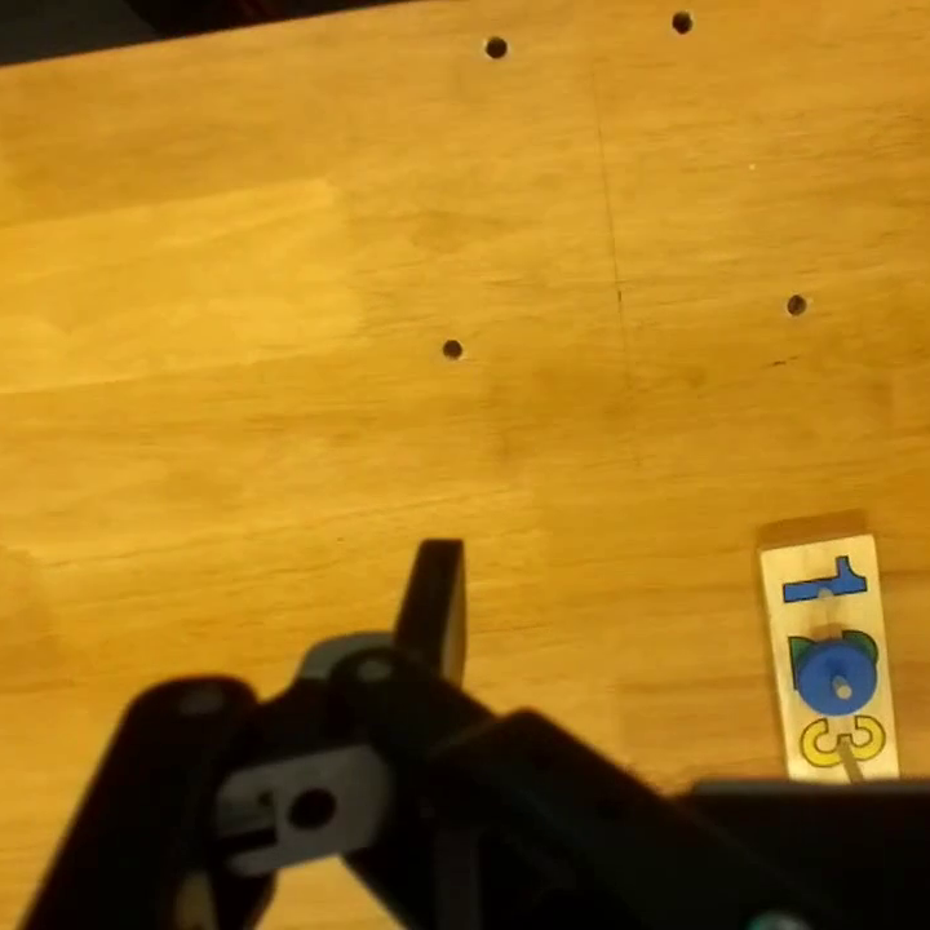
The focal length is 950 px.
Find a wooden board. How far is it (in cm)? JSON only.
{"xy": [819, 576], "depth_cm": 46.1}
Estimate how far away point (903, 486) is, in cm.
45.6
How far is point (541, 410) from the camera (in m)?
0.46
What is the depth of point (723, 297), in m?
0.44
